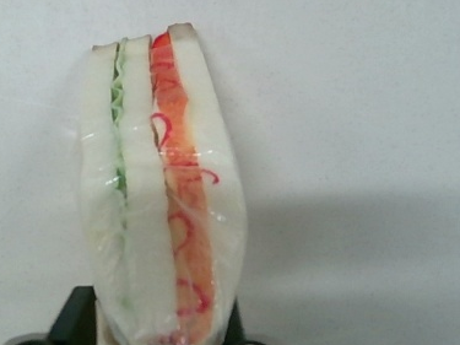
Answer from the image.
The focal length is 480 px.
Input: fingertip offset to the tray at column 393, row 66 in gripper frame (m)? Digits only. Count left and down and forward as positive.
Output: [-0.104, -0.084, 0.065]
